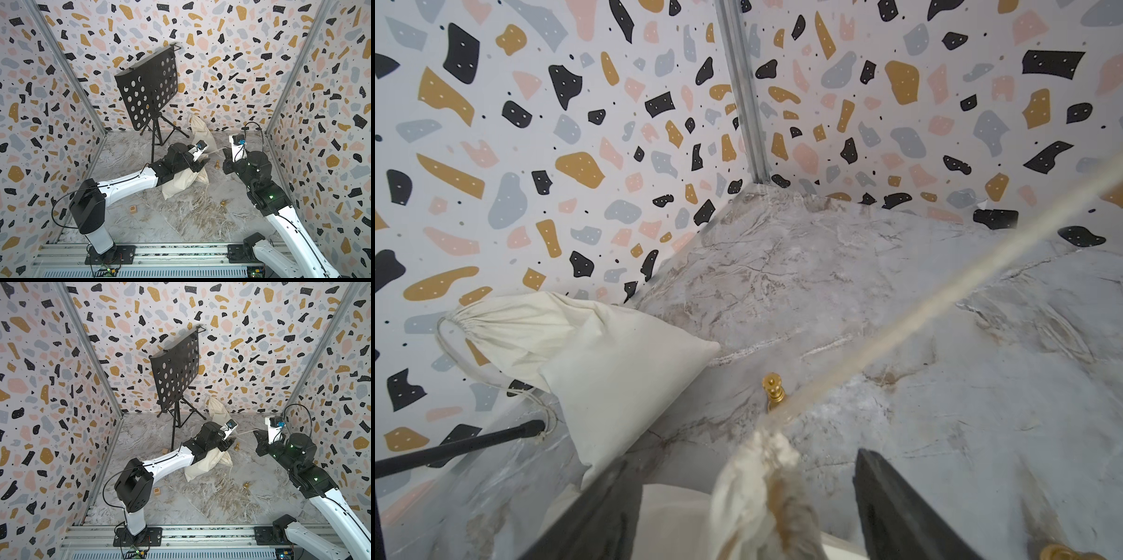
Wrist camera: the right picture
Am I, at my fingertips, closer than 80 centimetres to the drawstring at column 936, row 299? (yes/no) Yes
